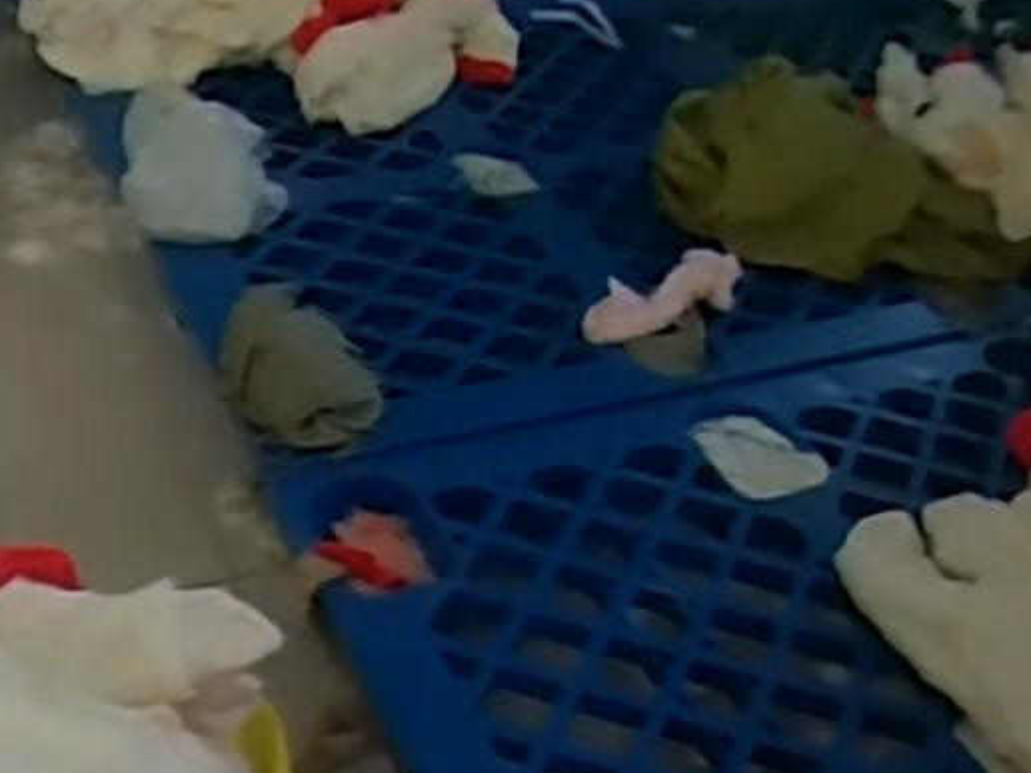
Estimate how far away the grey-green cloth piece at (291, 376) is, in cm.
144.0
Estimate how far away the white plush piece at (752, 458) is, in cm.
152.4
